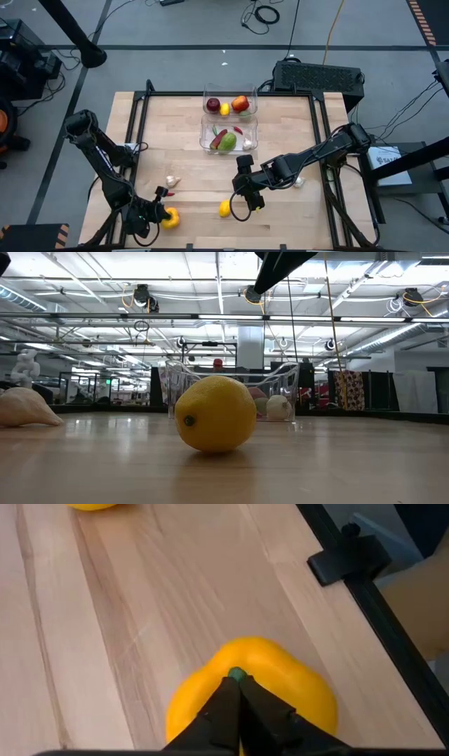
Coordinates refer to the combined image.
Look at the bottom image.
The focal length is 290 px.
tool tip to the black rail @ (382, 634) (centimetres)	15.0
